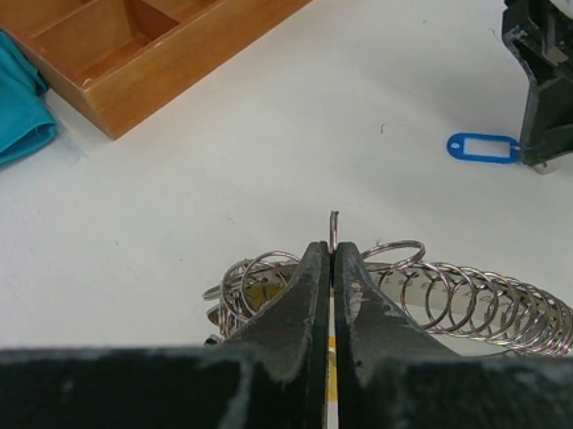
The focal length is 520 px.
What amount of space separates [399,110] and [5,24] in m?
0.30

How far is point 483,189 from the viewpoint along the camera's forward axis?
1.029 ft

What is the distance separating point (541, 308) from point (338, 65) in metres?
0.28

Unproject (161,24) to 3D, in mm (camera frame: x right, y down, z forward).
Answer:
(-97, -149, 405)

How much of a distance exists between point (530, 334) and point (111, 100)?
1.003ft

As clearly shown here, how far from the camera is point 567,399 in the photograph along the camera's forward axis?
0.03 metres

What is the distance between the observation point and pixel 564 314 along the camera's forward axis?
163mm

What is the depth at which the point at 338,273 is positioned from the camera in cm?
11.5

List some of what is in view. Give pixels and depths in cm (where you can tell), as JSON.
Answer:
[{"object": "keyring", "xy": [334, 225]}, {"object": "blue tag", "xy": [482, 145], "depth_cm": 33.2}]

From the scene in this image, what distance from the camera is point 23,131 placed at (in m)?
0.38

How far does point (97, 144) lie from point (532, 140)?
0.976 feet

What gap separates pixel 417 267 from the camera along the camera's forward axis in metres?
0.15

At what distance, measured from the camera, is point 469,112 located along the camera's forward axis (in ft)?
1.15

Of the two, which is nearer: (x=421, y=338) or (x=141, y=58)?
(x=421, y=338)

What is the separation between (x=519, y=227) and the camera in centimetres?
29.5

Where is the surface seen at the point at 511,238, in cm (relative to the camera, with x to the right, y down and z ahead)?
(13.2, 1.4, 29.2)

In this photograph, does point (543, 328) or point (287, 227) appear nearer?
point (543, 328)

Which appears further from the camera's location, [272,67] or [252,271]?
[272,67]
